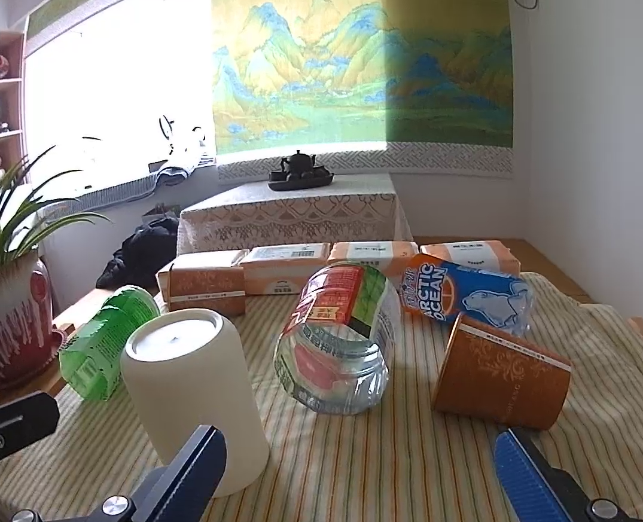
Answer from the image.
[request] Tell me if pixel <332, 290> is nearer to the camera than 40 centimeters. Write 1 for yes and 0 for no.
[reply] 1
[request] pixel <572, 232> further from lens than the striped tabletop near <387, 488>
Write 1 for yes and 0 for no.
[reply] 1
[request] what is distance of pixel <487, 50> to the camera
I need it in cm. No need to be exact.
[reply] Its depth is about 147 centimeters.
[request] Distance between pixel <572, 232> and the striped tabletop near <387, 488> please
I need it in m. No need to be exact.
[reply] About 1.43 meters.
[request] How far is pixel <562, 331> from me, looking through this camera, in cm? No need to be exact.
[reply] I'd say 32 centimeters.
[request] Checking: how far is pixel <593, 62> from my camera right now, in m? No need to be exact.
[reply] Around 0.91 meters.
